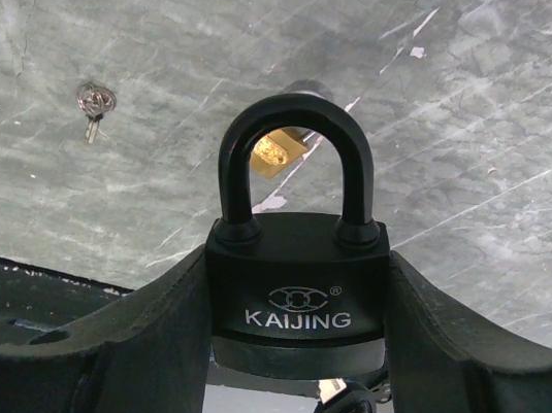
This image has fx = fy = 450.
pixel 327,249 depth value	0.13 metres
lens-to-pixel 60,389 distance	0.06 metres
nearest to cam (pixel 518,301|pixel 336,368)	Pixel 336,368
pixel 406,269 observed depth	0.12 metres
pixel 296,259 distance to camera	0.12 metres
